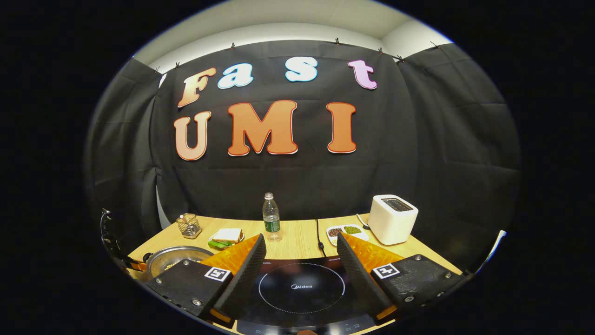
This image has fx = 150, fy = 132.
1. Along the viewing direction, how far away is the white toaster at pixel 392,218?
about 37.7cm
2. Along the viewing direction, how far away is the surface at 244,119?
about 67.4cm
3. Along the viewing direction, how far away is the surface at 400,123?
about 70.9cm
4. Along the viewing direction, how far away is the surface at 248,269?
about 8.3cm
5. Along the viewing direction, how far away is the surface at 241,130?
about 68.0cm
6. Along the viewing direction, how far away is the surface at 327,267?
about 31.6cm
